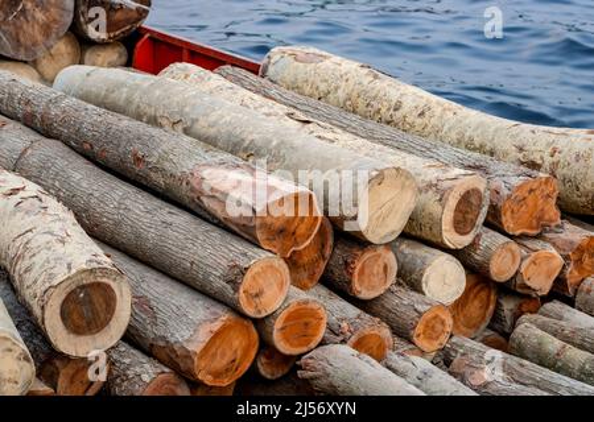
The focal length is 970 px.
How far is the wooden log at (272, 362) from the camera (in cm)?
562.5
